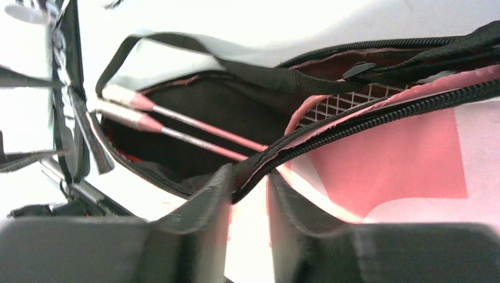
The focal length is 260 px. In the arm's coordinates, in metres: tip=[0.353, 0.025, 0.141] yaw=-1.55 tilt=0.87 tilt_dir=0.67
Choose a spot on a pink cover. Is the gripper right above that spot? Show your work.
Pink cover: at (410, 171)
Where the gripper would land: (249, 170)
Offset right in the picture ≈ 0.077 m
Offset up in the picture ≈ -0.022 m
Picture right, in the arm's axes = (cos(yaw), sin(yaw)) = (cos(-1.55), sin(-1.55)) = (0.021, -1.000)
Picture up, in the arm's axes = (-sin(yaw), cos(yaw)) = (1.000, 0.021)
Move = offset right * picture right + offset up * picture up = 0.077 * (0.021, -1.000) + (-0.022) * (1.000, 0.021) = (-0.020, -0.077) m
New position = tip + move = (0.353, 0.025) + (-0.020, -0.077) = (0.333, -0.052) m
Distance to move = sqrt((-0.020)^2 + (-0.077)^2) = 0.080 m
Lined up (within 0.02 m)? 0.080 >= 0.02, so no
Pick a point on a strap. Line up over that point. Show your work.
Strap: at (282, 79)
Where the gripper would land: (249, 170)
Offset right in the picture ≈ -0.042 m, ignoring height (the point only appears right of the landing spot because of the viewpoint)
Offset up in the picture ≈ 0.051 m
Picture right, in the arm's axes = (cos(yaw), sin(yaw)) = (cos(-1.55), sin(-1.55)) = (0.021, -1.000)
Picture up, in the arm's axes = (-sin(yaw), cos(yaw)) = (1.000, 0.021)
Move = offset right * picture right + offset up * picture up = -0.042 * (0.021, -1.000) + 0.051 * (1.000, 0.021) = (0.050, 0.043) m
New position = tip + move = (0.353, 0.025) + (0.050, 0.043) = (0.403, 0.068) m
Distance to move = sqrt(0.050^2 + 0.043^2) = 0.066 m
Lined up before moving (within 0.02 m)? 0.066 >= 0.02, so no
